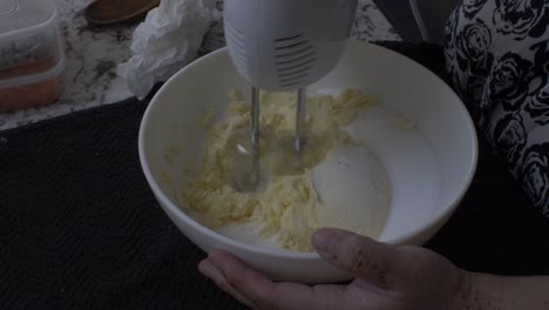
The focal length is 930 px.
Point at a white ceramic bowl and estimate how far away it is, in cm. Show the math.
Location: (401, 152)
Endpoints: (141, 149), (476, 149)
Apparent size = 476 - 141 = 335 px
Actual size ~ 29.1 cm
Distance from the camera = focal length * actual size / apparent size = 930 * 29.1 / 335 = 80.8 cm
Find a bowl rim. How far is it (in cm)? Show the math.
Location: (284, 253)
Endpoints: (141, 166), (476, 163)
Apparent size = sqrt((476 - 141)**2 + (166 - 163)**2) = 335 px
Actual size ~ 24.9 cm
Distance from the camera = focal length * actual size / apparent size = 930 * 24.9 / 335 = 69.1 cm
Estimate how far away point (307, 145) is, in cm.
81.0
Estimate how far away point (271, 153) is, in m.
0.801
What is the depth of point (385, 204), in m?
0.768
